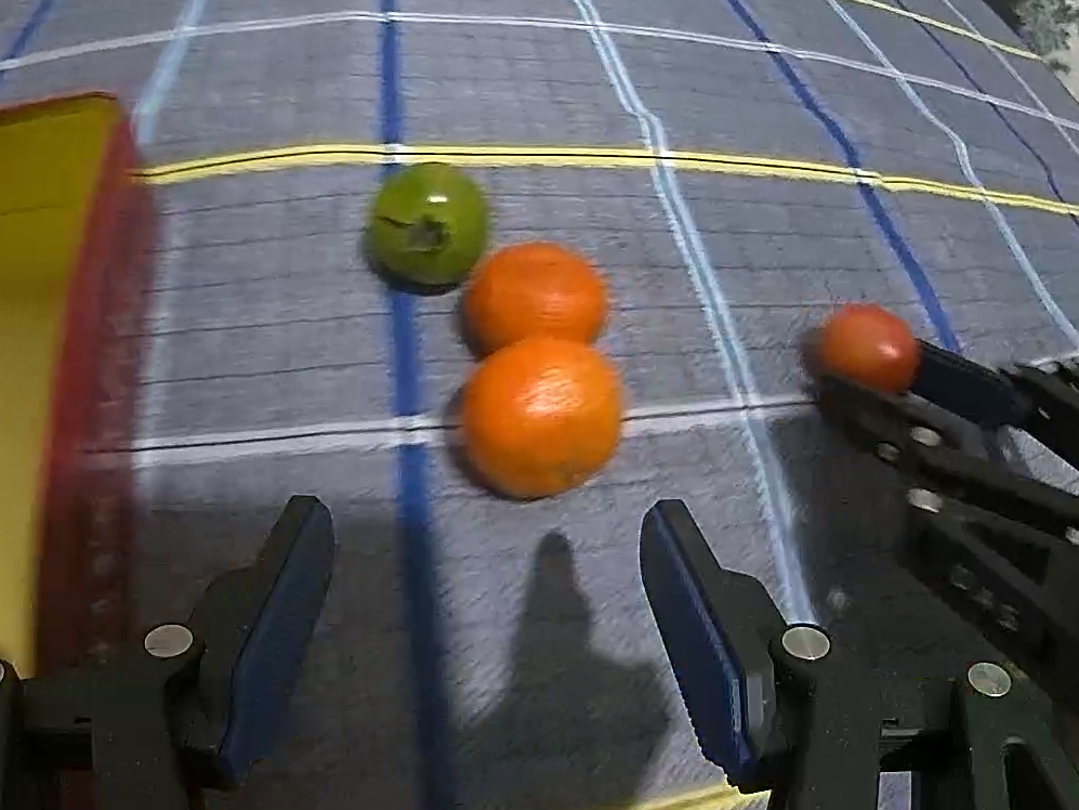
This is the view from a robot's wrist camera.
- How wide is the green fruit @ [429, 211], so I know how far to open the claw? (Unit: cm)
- Roughly 3.4 centimeters.
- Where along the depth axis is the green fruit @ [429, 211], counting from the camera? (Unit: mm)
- Roughly 182 millimeters.
